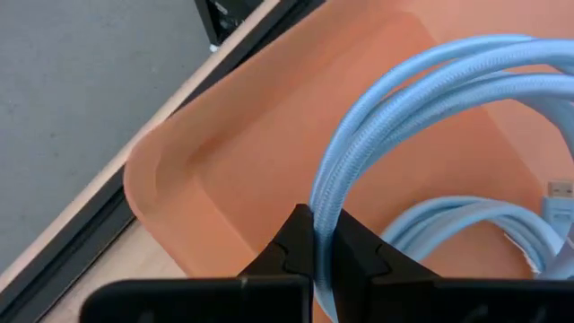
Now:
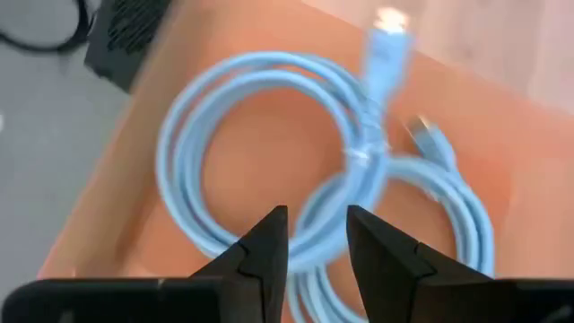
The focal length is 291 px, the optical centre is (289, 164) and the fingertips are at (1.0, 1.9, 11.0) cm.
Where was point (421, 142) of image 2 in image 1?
[555, 206]
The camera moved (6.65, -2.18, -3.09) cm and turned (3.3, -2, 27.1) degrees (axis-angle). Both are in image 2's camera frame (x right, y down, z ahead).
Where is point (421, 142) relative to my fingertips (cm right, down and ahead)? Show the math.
Same point in image 1: (555, 206)
Lens distortion: small
Without the rotation = (555, 206) rotated by (-3.3, 2, -27.1) degrees = (567, 92)
Shift in x = 567 − 421 = 146 px
Pixels from centre = 567 − 289 = 278 px
Depth = (focal length × move right − pixels from centre × move ahead) ÷ shift = (291 × 6.65 − 278 × (-3.09)) ÷ 146 = (1935.15 − (-859.02)) ÷ 146 = 2794.17 ÷ 146 = 19.1 cm
Right of the camera = (x − centre x) × depth ÷ focal length = (421 − 289) × 19.1 ÷ 291 = 8.7 cm
Down from the camera = (y − centre y) × depth ÷ focal length = (142 − 164) × 19.1 ÷ 291 = -1.4 cm
From the fingertips = (right, down, depth) − fingertips = (8.7, -1.4, 19.1) − (1.0, 1.9, 11.0) = (7.7, -3.3, 8.1) cm
Is that point where the fingertips would close? no
